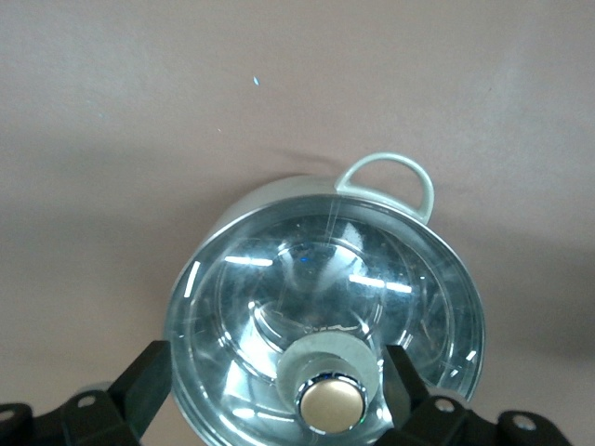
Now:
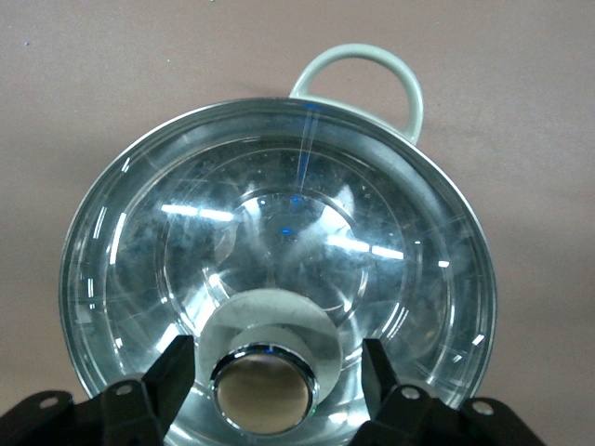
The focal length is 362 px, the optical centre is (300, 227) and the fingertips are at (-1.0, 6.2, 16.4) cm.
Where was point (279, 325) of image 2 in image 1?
[336, 356]
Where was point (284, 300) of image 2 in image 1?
[340, 339]
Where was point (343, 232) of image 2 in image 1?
[363, 273]
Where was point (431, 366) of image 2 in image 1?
[437, 378]
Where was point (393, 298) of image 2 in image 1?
[404, 320]
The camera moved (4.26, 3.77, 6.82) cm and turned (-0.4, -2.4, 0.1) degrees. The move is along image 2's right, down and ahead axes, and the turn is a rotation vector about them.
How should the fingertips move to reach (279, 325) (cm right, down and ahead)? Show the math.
Match in image 1: (336, 356)
Lens distortion: small
Without the rotation = (336, 356) rotated by (0.4, 2.4, -0.1) degrees = (352, 354)
Shift in x = 352 - 279 = 73 px
Pixels from centre = 352 - 300 = 52 px
Depth = (focal length * move right - pixels from centre * move ahead) / shift = (362 * 4.26 - 52 * 6.82) / 73 = (1542.12 - 354.64) / 73 = 1187.48 / 73 = 16.3 cm
Right of the camera = (x - centre x) * depth / focal length = (279 - 300) * 16.3 / 362 = -0.9 cm
Down from the camera = (y - centre y) * depth / focal length = (325 - 227) * 16.3 / 362 = 4.4 cm
Offset = (right, down, depth) - fingertips = (-0.9, 4.4, 16.3) - (-1.0, 6.2, 16.4) = (0.1, -1.8, -0.1) cm
If I closed now, would that point be between the fingertips? maybe
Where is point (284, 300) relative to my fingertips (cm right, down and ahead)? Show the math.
Match in image 1: (340, 339)
Lens distortion: small
Without the rotation = (340, 339) rotated by (0.4, 2.4, -0.1) degrees = (356, 337)
Shift in x = 356 - 284 = 72 px
Pixels from centre = 356 - 300 = 56 px
Depth = (focal length * move right - pixels from centre * move ahead) / shift = (362 * 4.26 - 56 * 6.82) / 72 = (1542.12 - 381.92) / 72 = 1160.2 / 72 = 16.1 cm
Right of the camera = (x - centre x) * depth / focal length = (284 - 300) * 16.1 / 362 = -0.7 cm
Down from the camera = (y - centre y) * depth / focal length = (300 - 227) * 16.1 / 362 = 3.2 cm
Offset = (right, down, depth) - fingertips = (-0.7, 3.2, 16.1) - (-1.0, 6.2, 16.4) = (0.3, -3.0, -0.3) cm
If I closed now, would that point be between the fingertips? no
